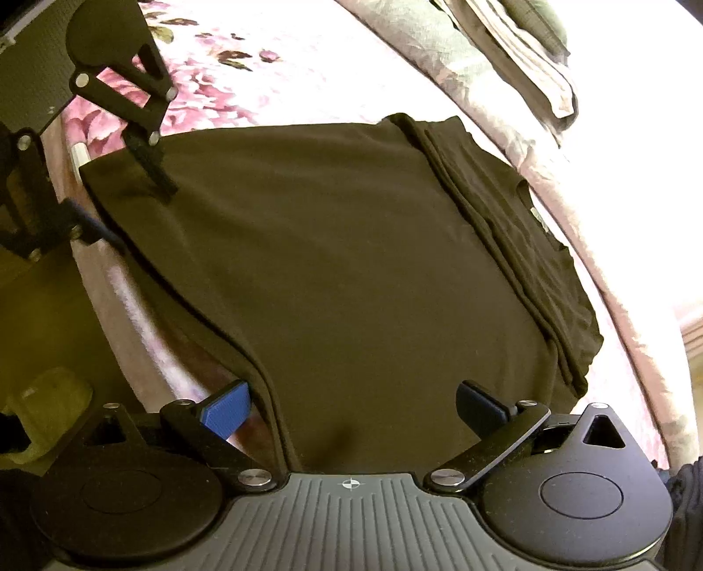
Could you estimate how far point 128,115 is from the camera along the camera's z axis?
0.128 metres

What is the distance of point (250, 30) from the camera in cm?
35.7

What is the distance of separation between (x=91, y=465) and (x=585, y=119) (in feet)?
3.399

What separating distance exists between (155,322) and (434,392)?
193 millimetres

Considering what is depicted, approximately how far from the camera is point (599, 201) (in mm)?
516

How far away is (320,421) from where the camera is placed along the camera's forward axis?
0.600 feet

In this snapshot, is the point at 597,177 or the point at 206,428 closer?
the point at 206,428

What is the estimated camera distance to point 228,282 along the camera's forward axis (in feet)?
0.621

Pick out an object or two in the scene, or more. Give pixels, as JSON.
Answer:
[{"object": "pink floral bedspread", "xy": [211, 88]}]

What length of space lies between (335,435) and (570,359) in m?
0.320

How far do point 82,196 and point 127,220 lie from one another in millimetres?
49

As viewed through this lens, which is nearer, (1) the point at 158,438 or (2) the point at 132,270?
(1) the point at 158,438

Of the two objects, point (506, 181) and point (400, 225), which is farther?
point (506, 181)

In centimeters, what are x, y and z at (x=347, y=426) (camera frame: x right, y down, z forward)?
(0.1, 7.6, 18.9)

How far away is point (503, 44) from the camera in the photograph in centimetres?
53.0

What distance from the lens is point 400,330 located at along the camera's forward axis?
237mm

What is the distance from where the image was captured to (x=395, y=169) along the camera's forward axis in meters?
0.313

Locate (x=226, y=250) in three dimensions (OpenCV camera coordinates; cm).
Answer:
(-7.6, -3.3, 19.6)
